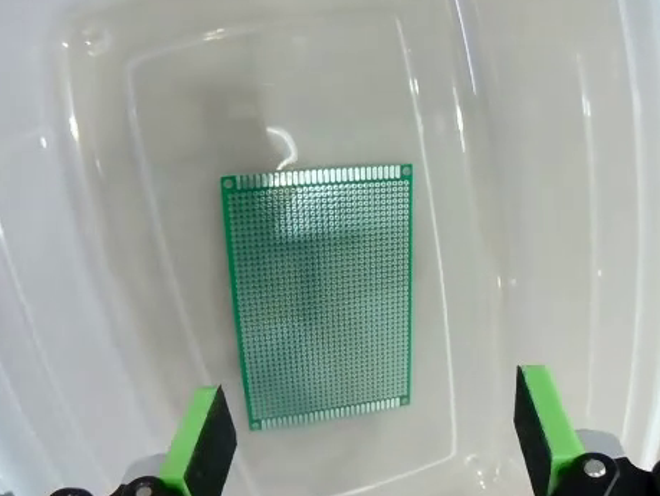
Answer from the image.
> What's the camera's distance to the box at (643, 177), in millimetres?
148 millimetres.
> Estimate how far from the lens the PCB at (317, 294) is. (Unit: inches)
9.1 inches.
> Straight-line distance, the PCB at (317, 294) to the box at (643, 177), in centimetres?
14.3 centimetres.
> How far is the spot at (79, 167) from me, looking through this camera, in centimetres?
19.6 centimetres.
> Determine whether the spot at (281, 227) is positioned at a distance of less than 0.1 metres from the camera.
No.
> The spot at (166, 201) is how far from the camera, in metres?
0.207 metres.
